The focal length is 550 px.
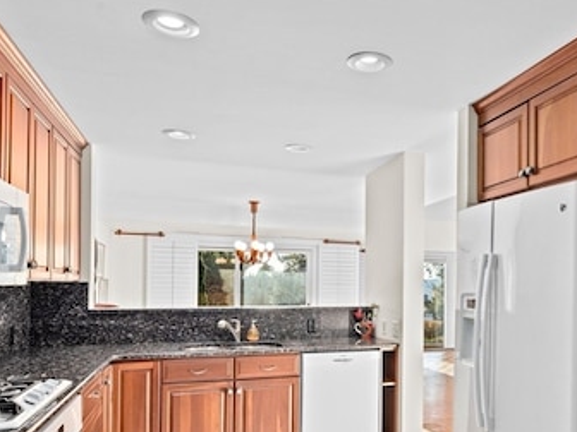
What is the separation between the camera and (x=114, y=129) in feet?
12.2

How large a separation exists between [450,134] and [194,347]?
2282mm

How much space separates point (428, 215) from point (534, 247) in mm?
5543

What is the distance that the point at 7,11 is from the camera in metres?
2.23

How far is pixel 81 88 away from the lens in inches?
117

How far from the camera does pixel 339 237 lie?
8.89 meters

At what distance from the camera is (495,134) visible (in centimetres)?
269

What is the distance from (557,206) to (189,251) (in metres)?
6.89

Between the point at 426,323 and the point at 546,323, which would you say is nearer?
the point at 546,323

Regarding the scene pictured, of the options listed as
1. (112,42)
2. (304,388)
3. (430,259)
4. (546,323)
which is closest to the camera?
(546,323)

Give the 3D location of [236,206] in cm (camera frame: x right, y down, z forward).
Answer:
(-61, -10, 701)

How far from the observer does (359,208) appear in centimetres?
673

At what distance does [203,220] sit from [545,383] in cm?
665

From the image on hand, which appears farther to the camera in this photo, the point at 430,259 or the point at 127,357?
the point at 430,259

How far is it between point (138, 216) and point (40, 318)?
13.1ft

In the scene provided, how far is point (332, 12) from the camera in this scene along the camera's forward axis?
80.0 inches

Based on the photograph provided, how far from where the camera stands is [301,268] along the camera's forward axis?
8681 millimetres

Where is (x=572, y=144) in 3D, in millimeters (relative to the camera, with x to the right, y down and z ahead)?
(1156, -294, 2104)

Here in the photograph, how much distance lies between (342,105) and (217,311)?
2.04 metres

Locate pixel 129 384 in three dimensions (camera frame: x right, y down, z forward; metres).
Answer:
(-0.96, 1.05, 3.46)

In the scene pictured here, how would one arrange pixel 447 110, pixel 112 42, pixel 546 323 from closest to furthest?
1. pixel 546 323
2. pixel 112 42
3. pixel 447 110

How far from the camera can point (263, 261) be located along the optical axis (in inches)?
279

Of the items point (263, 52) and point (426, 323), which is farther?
point (426, 323)
